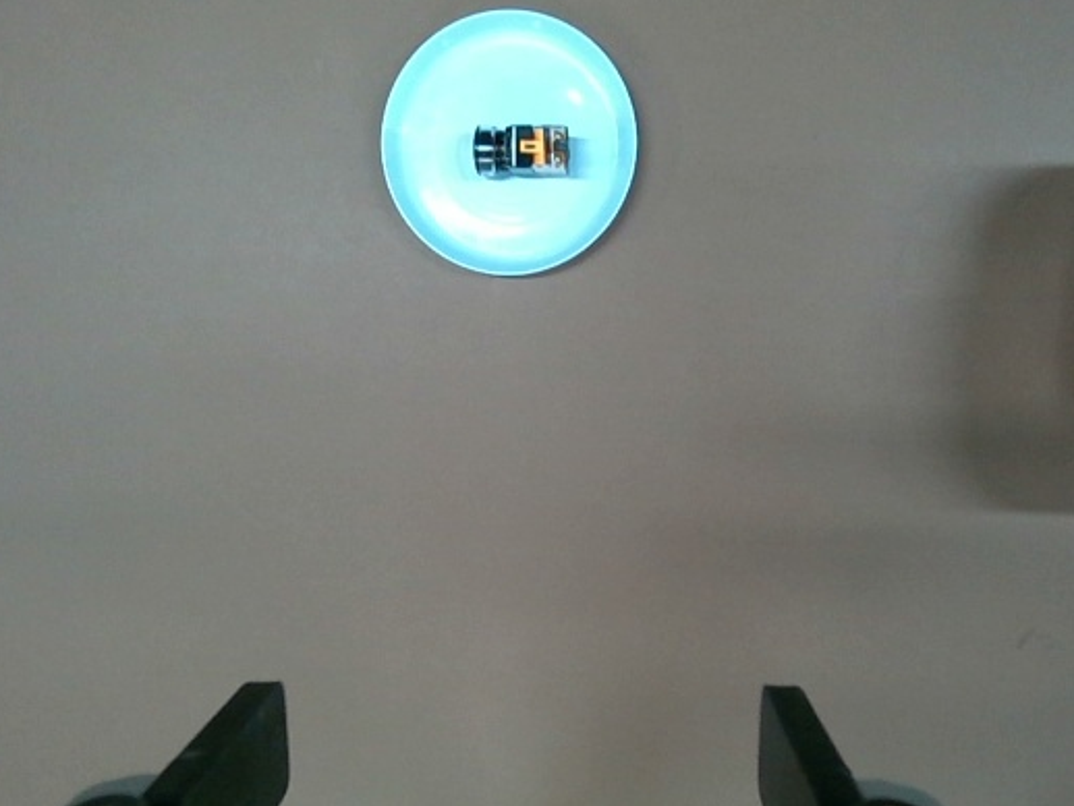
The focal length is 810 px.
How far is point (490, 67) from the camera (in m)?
0.581
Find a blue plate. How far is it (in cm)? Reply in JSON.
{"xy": [506, 65], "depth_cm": 58.1}
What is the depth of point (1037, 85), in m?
0.570
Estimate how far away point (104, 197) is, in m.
0.615
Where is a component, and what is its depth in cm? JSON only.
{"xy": [529, 152], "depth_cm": 56.0}
